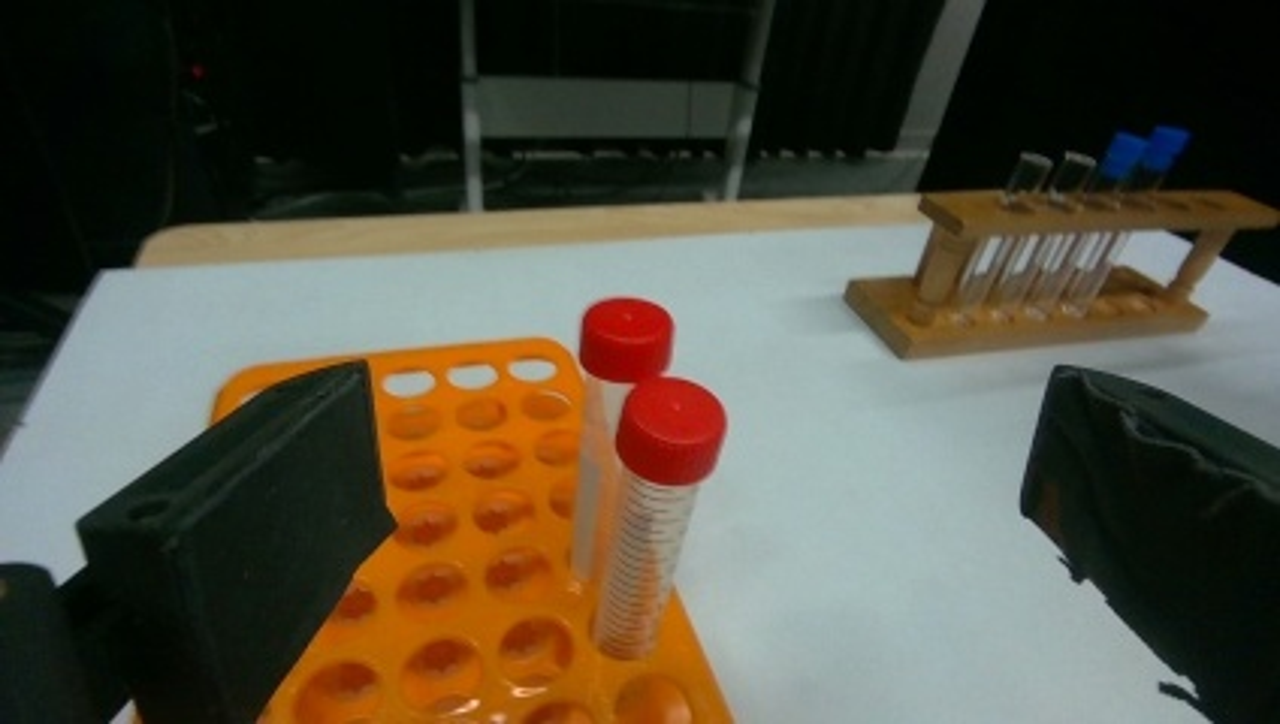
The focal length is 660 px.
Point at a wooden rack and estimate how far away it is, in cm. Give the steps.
Pixel: (904, 306)
Edges: (848, 281), (1218, 255)
Size in pixels = √((1218 − 848)² + (281 − 255)²) = 371 px
True size ≈ 24.0 cm
Depth = focal length × true size ÷ size in pixels = 660 × 24.0 ÷ 371 = 42.7 cm
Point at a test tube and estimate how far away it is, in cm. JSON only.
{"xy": [674, 423], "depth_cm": 12.3}
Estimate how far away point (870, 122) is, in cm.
256.4
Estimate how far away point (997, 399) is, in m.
0.351
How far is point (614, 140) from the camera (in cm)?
226.9
